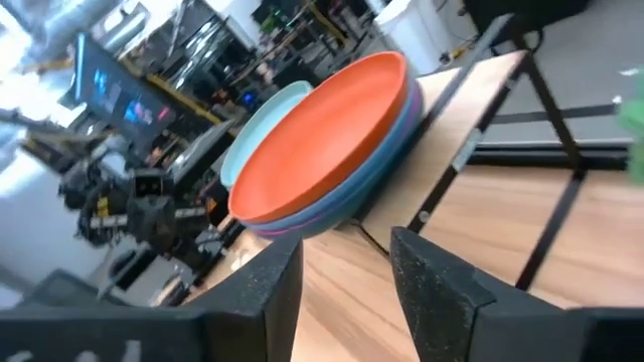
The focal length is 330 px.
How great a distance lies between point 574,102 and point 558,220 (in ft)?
5.463

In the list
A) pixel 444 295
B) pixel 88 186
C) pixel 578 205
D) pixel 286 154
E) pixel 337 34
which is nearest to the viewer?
pixel 444 295

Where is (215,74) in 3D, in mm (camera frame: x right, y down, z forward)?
(-1217, -1251, 3756)

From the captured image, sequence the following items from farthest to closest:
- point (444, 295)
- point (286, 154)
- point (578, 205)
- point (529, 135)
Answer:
point (529, 135)
point (286, 154)
point (578, 205)
point (444, 295)

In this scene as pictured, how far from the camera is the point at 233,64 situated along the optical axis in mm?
3772

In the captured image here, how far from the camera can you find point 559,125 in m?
0.292

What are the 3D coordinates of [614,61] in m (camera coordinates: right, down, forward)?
(1.418, -0.583, 1.552)

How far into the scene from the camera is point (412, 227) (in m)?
0.221

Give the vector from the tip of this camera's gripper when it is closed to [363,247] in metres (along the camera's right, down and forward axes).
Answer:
(0.051, 0.075, 0.353)

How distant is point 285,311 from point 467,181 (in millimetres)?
376

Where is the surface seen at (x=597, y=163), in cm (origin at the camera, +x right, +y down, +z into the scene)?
(25.3, -1.8, 29.4)

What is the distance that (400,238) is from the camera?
0.314 ft

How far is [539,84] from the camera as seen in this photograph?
273mm

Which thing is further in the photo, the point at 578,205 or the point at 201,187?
the point at 201,187

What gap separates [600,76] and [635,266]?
181.1cm

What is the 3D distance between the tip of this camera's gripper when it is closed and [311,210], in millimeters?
141

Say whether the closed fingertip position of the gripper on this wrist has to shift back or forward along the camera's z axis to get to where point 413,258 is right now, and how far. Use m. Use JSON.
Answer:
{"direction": "back", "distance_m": 0.024}

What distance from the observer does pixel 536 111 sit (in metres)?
1.676

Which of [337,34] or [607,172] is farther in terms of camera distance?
[337,34]

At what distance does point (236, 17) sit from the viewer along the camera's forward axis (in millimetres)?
3578

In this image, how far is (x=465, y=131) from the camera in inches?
9.62

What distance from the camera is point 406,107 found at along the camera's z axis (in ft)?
0.773

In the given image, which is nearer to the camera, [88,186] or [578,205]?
[578,205]

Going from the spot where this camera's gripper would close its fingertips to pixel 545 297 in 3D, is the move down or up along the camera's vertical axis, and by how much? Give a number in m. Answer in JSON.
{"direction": "down", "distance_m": 0.074}

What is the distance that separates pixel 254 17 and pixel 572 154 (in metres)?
3.860

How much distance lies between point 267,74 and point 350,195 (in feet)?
11.477

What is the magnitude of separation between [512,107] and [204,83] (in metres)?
3.183
